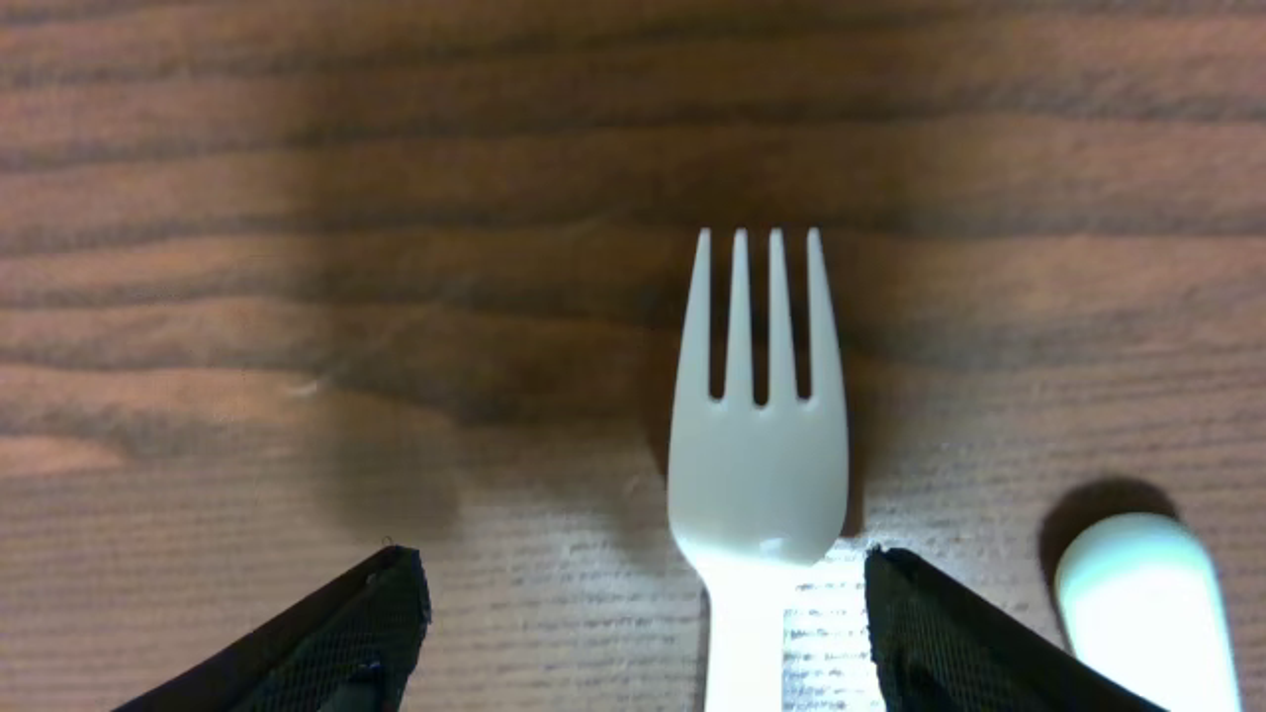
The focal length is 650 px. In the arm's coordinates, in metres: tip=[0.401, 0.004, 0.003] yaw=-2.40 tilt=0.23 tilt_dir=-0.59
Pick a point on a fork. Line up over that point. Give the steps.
Fork: at (758, 455)
Going straight down, the gripper lands at: (636, 539)
Offset right in the image ≈ 0.018 m
Offset up in the image ≈ 0.018 m
Image right, in the arm's axes = (cos(yaw), sin(yaw)) = (cos(-2.40), sin(-2.40)) = (-0.737, -0.675)
Image up, in the arm's axes = (-sin(yaw), cos(yaw)) = (0.675, -0.737)
Move = offset right × image right + offset up × image up = 0.018 × (-0.737, -0.675) + 0.018 × (0.675, -0.737) = (-0.001, -0.025) m
New position = tip + move = (0.401, 0.004) + (-0.001, -0.025) = (0.400, -0.021) m
Length of the move = √((-0.001)² + (-0.025)²) = 0.025 m
Lined up before the move (within 0.02 m)? 0.025 ≥ 0.02, so no
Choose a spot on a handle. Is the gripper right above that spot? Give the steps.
Handle: at (744, 635)
Going straight down, the gripper lands at: (636, 539)
Offset right in the image ≈ 0.019 m
Offset up in the image ≈ -0.018 m
Image right, in the arm's axes = (cos(yaw), sin(yaw)) = (cos(-2.40), sin(-2.40)) = (-0.737, -0.675)
Image up, in the arm's axes = (-sin(yaw), cos(yaw)) = (0.675, -0.737)
Move = offset right × image right + offset up × image up = 0.019 × (-0.737, -0.675) + (-0.018) × (0.675, -0.737) = (-0.026, 0.000) m
New position = tip + move = (0.401, 0.004) + (-0.026, 0.000) = (0.375, 0.004) m
Length of the move = √((-0.026)² + 0.000²) = 0.026 m
Lined up (within 0.02 m)? 0.026 ≥ 0.02, so no
